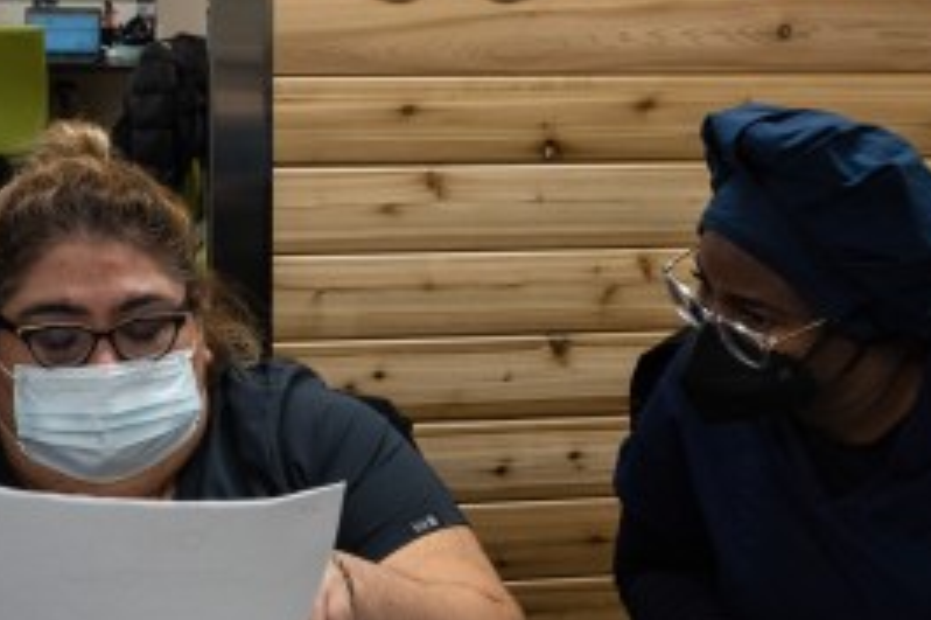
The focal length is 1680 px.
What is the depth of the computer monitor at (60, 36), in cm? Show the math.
Opposite edges: (27, 22), (103, 22)
Actual size ~ 35.8 cm
Size in the image = 103 - 27 = 76 px
Depth = focal length * actual size / size in the image = 1680 * 35.8 / 76 = 791.4 cm
